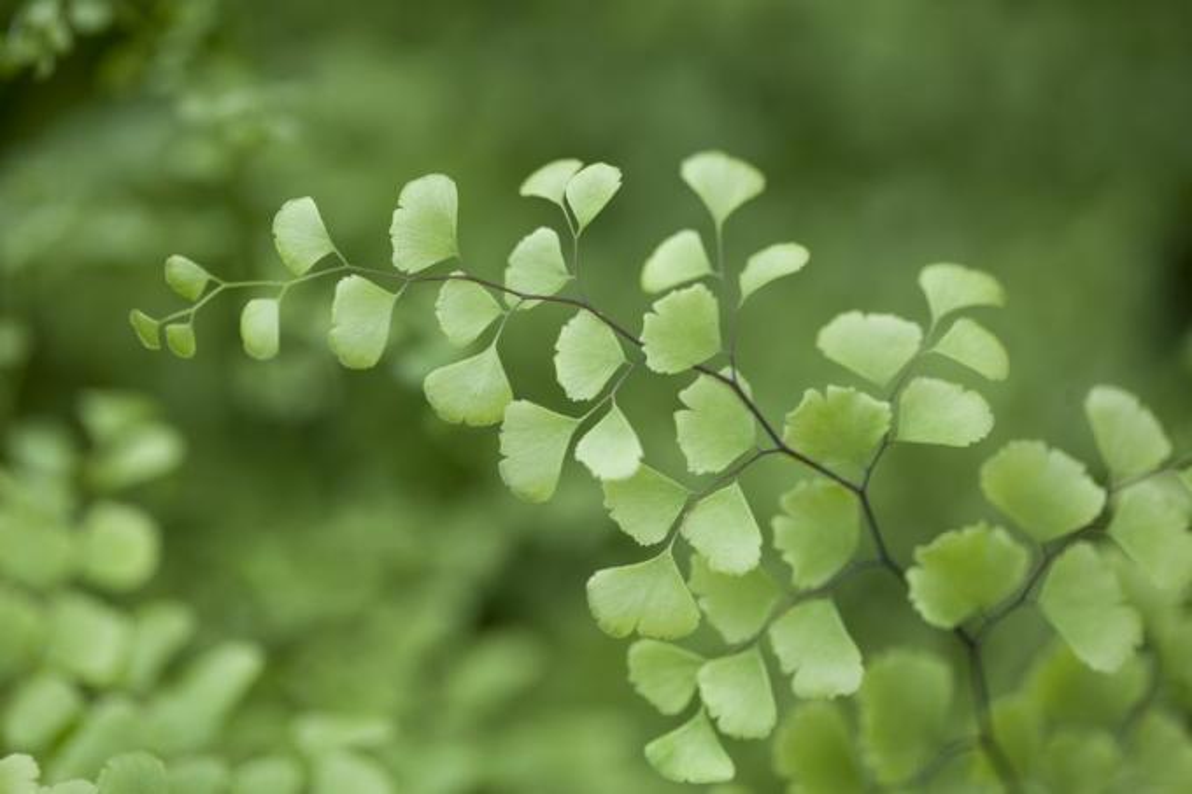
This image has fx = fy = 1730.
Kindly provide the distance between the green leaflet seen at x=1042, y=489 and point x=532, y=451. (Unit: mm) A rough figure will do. 51
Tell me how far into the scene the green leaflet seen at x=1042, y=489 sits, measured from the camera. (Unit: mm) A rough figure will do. 170
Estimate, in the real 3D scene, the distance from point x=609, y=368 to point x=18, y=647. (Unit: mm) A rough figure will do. 86
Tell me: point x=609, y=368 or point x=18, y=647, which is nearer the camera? point x=609, y=368
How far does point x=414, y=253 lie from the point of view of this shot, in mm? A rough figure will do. 164
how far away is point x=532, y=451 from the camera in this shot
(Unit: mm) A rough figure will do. 162
